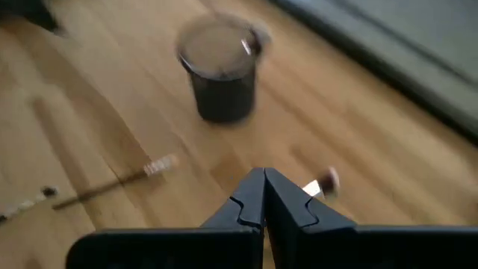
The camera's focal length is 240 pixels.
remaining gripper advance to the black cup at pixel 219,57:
18.9 centimeters
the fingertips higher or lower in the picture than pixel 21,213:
higher
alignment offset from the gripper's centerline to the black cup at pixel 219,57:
left: 3.7 centimeters / up: 4.2 centimeters
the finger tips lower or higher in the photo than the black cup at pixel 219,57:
lower
